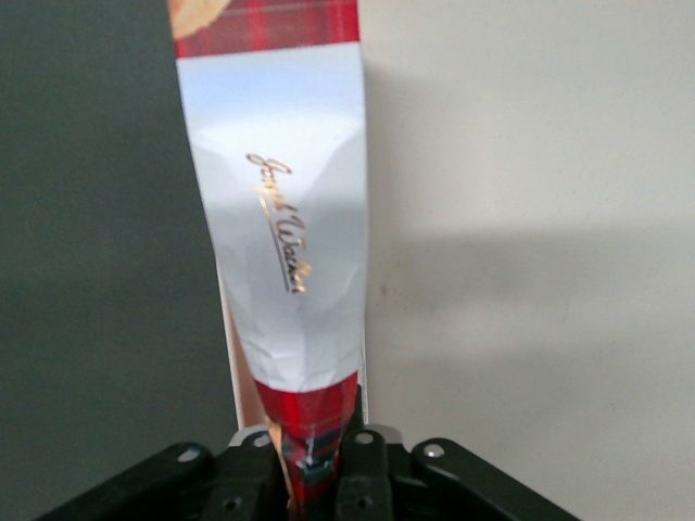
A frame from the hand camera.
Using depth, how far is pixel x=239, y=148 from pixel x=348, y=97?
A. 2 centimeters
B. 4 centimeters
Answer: A.
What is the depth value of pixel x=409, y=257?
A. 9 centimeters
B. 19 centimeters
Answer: B.
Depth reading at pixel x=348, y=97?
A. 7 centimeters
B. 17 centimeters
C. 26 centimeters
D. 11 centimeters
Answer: A.
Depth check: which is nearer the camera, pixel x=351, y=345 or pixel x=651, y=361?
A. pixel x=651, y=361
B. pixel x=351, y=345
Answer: B.
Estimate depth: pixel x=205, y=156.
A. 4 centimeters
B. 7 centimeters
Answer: B.
